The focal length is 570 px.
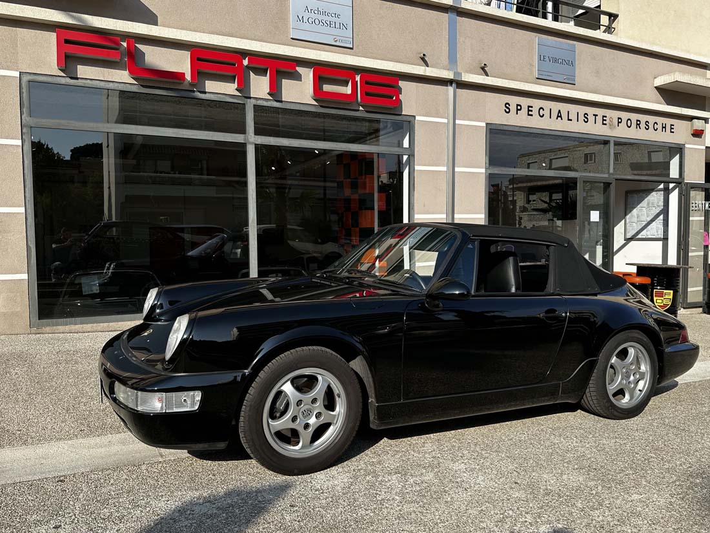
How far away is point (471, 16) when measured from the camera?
934cm

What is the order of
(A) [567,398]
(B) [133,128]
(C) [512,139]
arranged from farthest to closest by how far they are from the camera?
1. (C) [512,139]
2. (B) [133,128]
3. (A) [567,398]

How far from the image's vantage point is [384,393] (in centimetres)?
341

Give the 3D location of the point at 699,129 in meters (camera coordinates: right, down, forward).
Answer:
(6.94, -2.76, 11.58)

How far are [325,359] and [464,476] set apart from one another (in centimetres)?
103

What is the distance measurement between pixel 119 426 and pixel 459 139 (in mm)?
6908

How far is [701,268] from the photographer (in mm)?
11156

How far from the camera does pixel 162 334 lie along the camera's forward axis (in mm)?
3430

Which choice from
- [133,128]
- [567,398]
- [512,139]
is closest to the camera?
[567,398]

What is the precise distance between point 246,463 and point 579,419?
2.50 meters

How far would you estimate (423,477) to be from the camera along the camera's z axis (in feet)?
10.6

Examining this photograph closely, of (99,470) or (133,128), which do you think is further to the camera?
(133,128)

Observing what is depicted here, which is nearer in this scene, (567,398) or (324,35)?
(567,398)

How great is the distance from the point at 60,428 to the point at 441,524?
277cm

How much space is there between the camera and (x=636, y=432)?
4.04 meters

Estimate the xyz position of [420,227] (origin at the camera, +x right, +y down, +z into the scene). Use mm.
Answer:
(496, -298, 4348)

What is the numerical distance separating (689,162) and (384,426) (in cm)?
1094

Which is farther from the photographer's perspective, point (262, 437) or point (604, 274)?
point (604, 274)

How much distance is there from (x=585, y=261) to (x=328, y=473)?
2.57 meters

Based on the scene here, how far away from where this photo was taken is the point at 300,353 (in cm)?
317

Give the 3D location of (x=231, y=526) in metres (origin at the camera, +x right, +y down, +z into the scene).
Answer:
(-0.57, 1.20, 2.65)

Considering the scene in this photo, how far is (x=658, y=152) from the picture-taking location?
11.3 metres

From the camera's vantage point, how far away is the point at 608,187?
10.7 m
